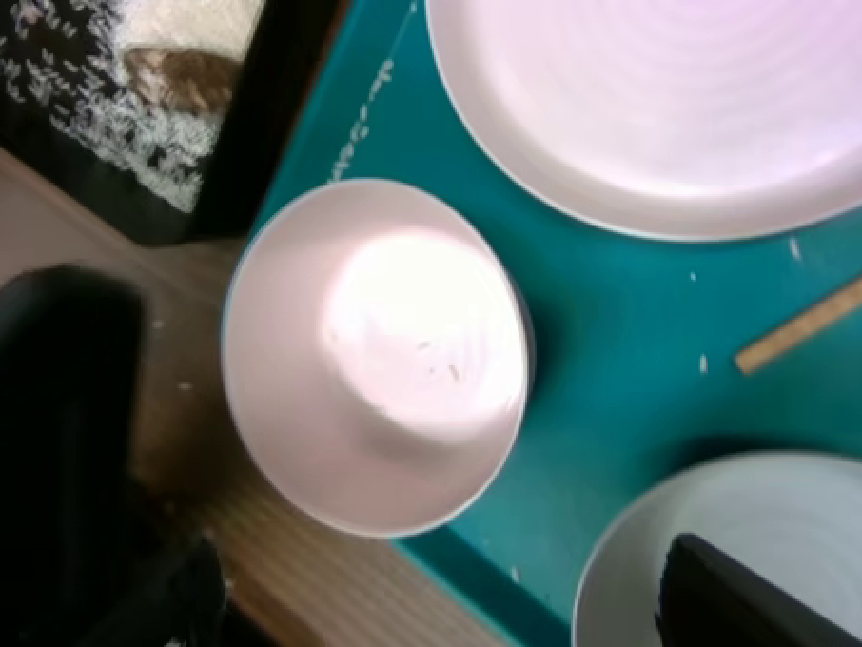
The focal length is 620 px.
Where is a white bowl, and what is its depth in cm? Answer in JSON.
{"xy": [375, 349], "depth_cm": 25.7}
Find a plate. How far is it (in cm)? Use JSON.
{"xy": [714, 120], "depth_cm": 19.5}
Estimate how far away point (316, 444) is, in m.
0.242
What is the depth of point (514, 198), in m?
0.229
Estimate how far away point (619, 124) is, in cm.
20.7
